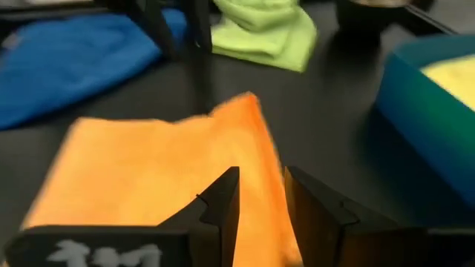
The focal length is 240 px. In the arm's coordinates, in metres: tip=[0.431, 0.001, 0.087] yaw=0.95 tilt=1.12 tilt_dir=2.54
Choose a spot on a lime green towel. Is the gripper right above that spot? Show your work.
Lime green towel: at (264, 33)
Going straight down, the gripper lands at: (258, 243)
Offset right in the picture ≈ 0.026 m
Offset up in the picture ≈ 0.306 m
Picture right, in the arm's axes = (cos(yaw), sin(yaw)) = (cos(0.95), sin(0.95)) = (0.582, 0.813)
Picture up, in the arm's axes = (-sin(yaw), cos(yaw)) = (-0.813, 0.582)
Move = offset right * picture right + offset up * picture up = 0.026 * (0.582, 0.813) + 0.306 * (-0.813, 0.582) = (-0.234, 0.199) m
Target = tip + move = (0.431, 0.001) + (-0.234, 0.199) = (0.197, 0.200) m
Length of the move = sqrt((-0.234)^2 + 0.199^2) = 0.307 m
Lined up (within 0.02 m)? 0.307 >= 0.02, so no
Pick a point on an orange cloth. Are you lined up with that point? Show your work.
Orange cloth: at (134, 164)
Going straight down, the gripper lands at: (258, 243)
Offset right in the picture ≈ -0.109 m
Offset up in the picture ≈ 0.068 m
Picture right, in the arm's axes = (cos(yaw), sin(yaw)) = (cos(0.95), sin(0.95)) = (0.582, 0.813)
Picture up, in the arm's axes = (-sin(yaw), cos(yaw)) = (-0.813, 0.582)
Move = offset right * picture right + offset up * picture up = -0.109 * (0.582, 0.813) + 0.068 * (-0.813, 0.582) = (-0.119, -0.049) m
Target = tip + move = (0.431, 0.001) + (-0.119, -0.049) = (0.312, -0.048) m
Length of the move = sqrt((-0.119)^2 + (-0.049)^2) = 0.129 m
Lined up (within 0.02 m)? 0.129 >= 0.02, so no
